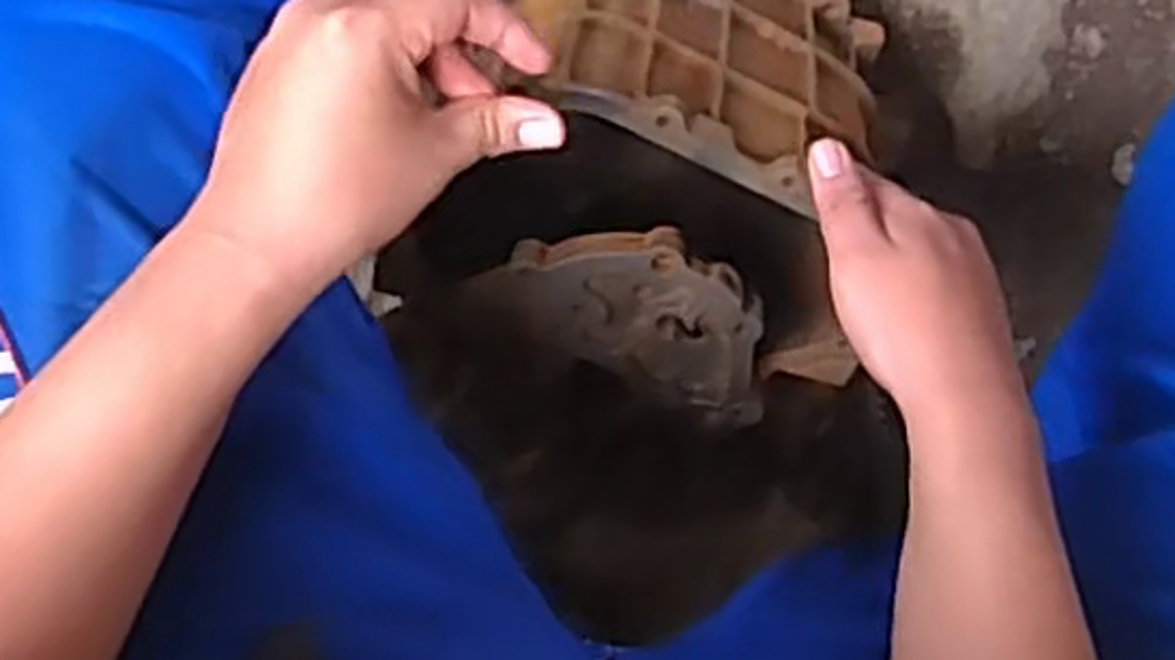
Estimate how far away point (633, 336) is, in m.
0.739
